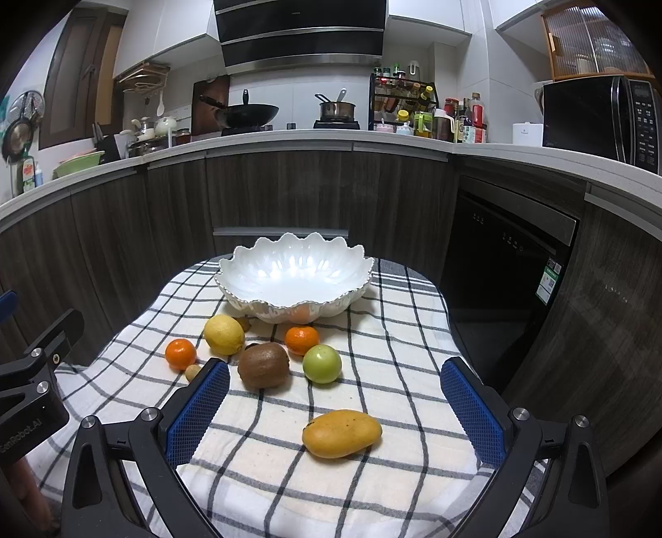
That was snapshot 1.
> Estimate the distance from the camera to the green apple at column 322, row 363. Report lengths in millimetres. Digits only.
286
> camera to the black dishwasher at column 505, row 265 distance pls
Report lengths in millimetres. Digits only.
533
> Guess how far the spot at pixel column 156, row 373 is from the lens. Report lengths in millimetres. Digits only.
280
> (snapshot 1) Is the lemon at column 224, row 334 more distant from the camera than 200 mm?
Yes.
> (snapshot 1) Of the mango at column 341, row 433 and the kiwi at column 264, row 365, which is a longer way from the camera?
kiwi
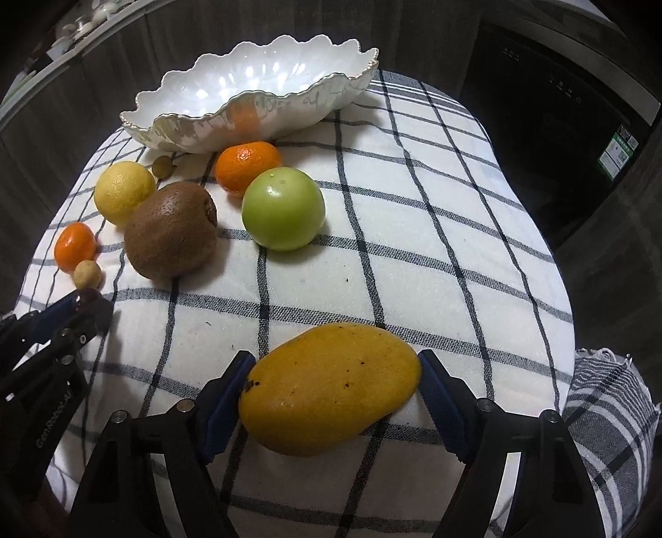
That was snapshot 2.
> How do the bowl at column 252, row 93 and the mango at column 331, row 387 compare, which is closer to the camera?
mango
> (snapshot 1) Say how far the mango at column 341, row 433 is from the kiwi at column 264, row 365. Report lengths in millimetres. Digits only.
116
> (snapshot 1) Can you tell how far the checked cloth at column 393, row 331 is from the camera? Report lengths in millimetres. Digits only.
392
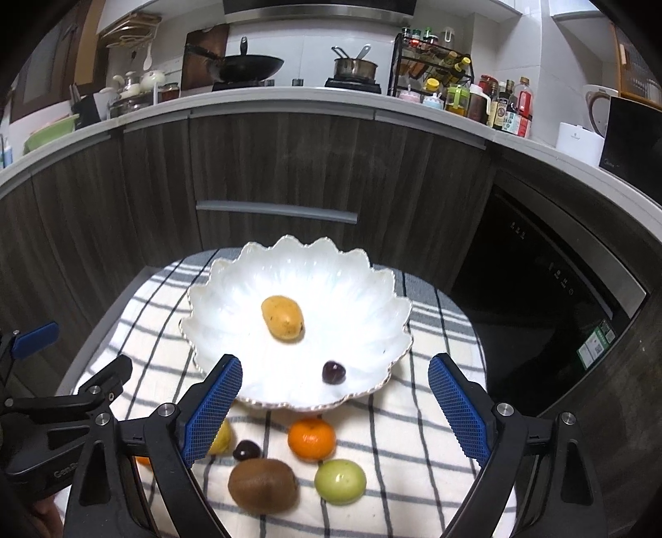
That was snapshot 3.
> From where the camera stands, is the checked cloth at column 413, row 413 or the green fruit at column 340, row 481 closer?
green fruit
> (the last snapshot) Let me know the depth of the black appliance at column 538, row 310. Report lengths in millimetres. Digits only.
425
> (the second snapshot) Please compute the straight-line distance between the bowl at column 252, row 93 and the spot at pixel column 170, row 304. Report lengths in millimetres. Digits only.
141
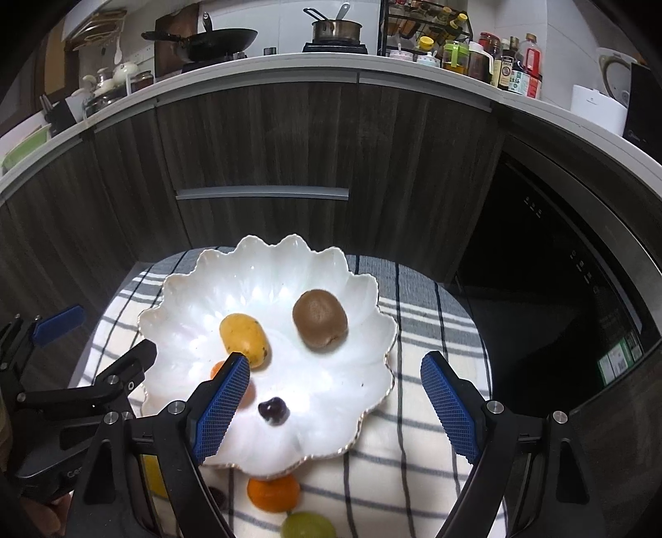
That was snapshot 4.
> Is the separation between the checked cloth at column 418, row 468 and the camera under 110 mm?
No.
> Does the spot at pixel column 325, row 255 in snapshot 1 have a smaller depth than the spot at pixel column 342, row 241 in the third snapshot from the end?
No.
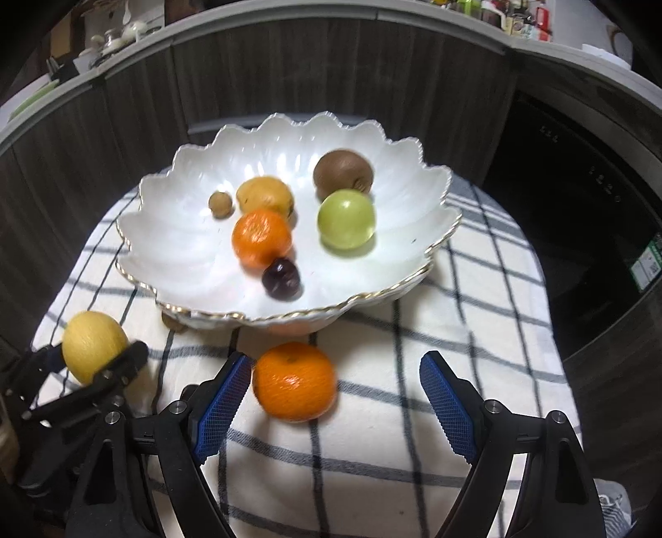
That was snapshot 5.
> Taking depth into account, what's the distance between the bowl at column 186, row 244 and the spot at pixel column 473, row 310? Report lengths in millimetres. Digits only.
265
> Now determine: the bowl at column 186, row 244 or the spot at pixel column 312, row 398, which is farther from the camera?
bowl at column 186, row 244
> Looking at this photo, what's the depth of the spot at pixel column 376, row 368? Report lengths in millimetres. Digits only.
163
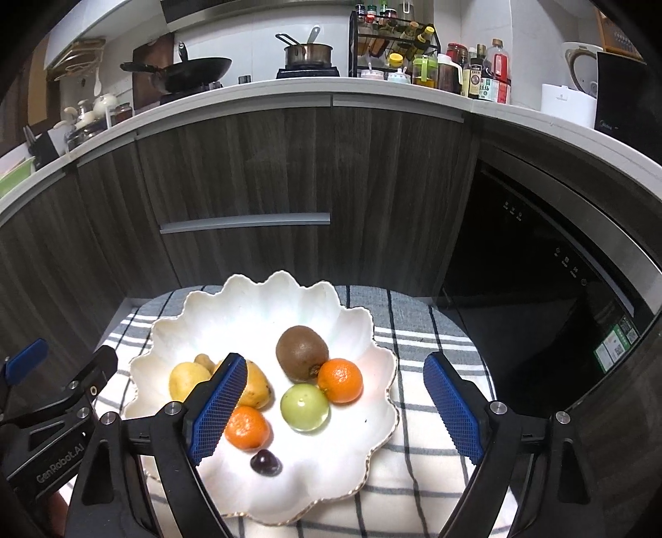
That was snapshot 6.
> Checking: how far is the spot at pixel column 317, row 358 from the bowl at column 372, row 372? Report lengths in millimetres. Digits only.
59
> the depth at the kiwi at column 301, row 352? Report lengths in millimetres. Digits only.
253
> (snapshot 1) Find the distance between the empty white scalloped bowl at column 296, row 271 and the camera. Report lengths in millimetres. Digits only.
549
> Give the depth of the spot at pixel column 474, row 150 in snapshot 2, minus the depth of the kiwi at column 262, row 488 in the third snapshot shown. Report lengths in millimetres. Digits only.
62
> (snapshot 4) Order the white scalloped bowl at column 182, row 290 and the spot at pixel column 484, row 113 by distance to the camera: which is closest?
white scalloped bowl at column 182, row 290
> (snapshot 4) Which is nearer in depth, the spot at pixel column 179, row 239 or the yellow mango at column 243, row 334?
yellow mango at column 243, row 334
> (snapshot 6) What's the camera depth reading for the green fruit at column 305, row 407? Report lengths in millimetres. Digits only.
214
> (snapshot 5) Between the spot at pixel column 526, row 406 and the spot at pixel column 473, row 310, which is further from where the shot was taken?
spot at pixel column 473, row 310
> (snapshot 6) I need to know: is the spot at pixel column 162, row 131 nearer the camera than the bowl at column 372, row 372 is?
No.
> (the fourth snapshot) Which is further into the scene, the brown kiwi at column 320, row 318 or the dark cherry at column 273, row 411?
brown kiwi
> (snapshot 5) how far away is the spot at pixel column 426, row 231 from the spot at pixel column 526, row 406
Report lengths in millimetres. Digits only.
163
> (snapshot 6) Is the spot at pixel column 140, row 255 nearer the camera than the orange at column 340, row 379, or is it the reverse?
orange at column 340, row 379
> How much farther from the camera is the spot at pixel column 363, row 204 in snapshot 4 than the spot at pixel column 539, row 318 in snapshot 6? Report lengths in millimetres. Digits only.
367
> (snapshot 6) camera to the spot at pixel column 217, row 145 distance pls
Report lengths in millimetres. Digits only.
572
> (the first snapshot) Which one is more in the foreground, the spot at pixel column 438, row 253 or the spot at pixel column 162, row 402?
spot at pixel column 162, row 402
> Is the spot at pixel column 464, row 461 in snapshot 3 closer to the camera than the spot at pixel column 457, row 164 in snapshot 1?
Yes.
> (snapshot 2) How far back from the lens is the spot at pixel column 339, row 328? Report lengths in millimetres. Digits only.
103
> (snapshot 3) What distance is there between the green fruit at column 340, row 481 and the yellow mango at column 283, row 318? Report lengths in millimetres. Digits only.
203
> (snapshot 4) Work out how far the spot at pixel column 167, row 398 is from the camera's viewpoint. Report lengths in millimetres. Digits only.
207
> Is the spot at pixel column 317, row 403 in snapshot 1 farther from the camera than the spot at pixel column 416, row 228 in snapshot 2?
Yes.
